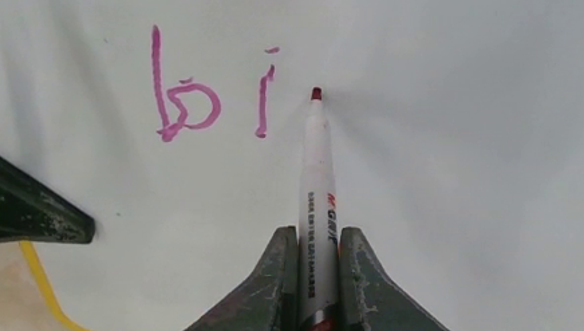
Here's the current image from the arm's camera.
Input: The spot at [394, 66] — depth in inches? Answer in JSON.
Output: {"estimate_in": 6.9}
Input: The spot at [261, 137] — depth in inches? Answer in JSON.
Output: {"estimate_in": 8.0}
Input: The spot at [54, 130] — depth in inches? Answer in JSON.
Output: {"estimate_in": 8.5}
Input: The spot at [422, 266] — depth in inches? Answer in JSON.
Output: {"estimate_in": 9.2}
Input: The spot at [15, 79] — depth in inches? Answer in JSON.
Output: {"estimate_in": 8.0}
